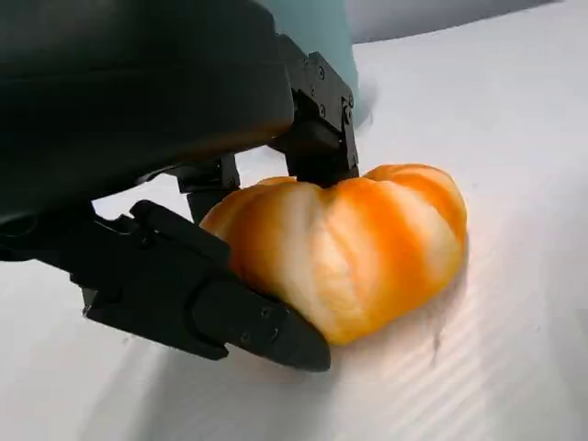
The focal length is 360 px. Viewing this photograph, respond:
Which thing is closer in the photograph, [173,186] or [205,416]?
[205,416]

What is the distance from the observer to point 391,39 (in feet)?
1.16

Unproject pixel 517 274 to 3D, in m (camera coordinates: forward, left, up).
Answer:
(0.137, -0.084, -0.020)

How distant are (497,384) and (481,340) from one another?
1.5cm

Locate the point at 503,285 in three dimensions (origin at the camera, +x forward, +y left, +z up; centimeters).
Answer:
(13.6, -7.7, -2.4)

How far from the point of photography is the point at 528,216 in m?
0.15

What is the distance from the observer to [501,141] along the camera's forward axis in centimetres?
19.6

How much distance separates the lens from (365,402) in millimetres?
123

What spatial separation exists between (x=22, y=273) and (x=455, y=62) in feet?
1.19

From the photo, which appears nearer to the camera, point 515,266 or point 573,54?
point 515,266

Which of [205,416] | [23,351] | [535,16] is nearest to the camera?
[205,416]

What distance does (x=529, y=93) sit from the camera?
0.22 meters

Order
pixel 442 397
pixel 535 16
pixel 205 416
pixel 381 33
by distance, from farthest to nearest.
pixel 381 33, pixel 535 16, pixel 205 416, pixel 442 397

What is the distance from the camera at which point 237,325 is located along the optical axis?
9.2 centimetres

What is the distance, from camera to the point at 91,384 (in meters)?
0.17

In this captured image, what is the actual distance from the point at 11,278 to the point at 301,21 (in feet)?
0.89

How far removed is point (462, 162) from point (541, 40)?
0.15m

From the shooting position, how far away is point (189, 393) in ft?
0.48

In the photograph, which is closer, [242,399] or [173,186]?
[242,399]

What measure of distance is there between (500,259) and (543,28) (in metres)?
0.23

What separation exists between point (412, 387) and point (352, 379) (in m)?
0.02

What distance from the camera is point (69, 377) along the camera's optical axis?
0.17 m

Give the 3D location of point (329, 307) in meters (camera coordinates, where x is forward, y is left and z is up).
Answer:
(0.106, -0.009, -0.025)
